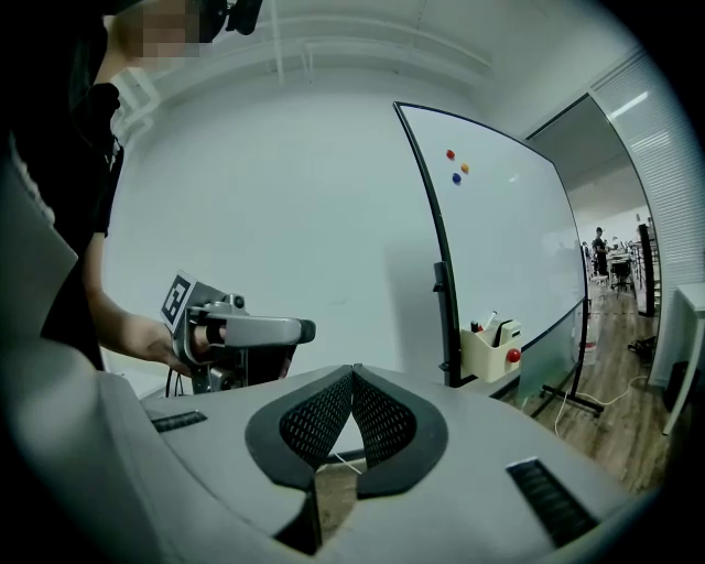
pixel [405, 187] distance from viewpoint (metres): 0.915
pixel [360, 270] distance from viewpoint (metres): 0.844
lens-to-pixel [491, 232] distance (metres): 0.423
extra camera distance pixel [348, 322] compared to pixel [214, 345] (metres): 0.677
pixel [392, 234] z distance from camera (metres): 0.880
depth reading for pixel [308, 300] (metres): 0.803
